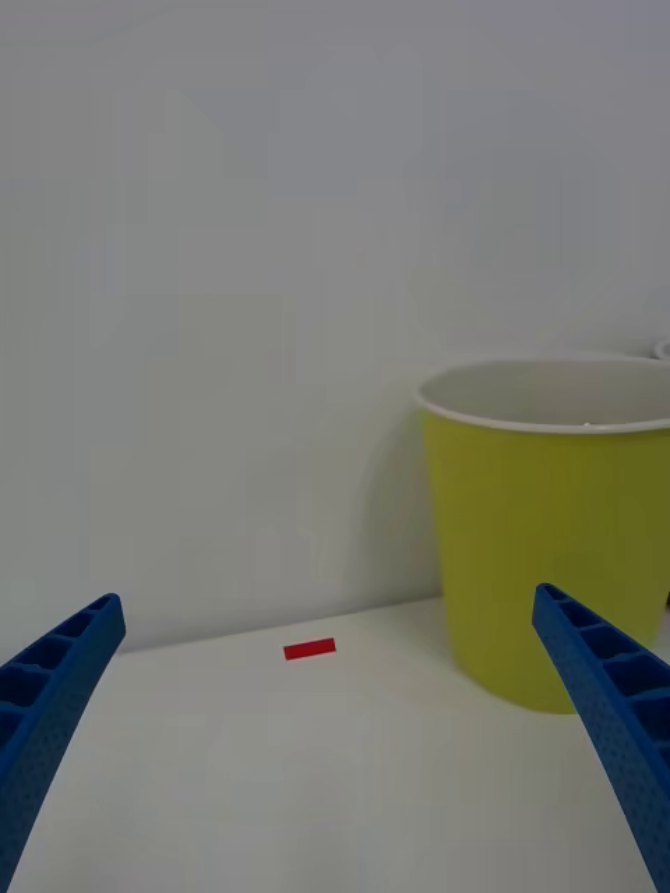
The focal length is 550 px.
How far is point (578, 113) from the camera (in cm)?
43.4
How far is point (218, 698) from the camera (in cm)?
45.1
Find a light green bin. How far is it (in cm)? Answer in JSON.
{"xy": [560, 558], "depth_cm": 34.6}
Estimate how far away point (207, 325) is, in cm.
43.2
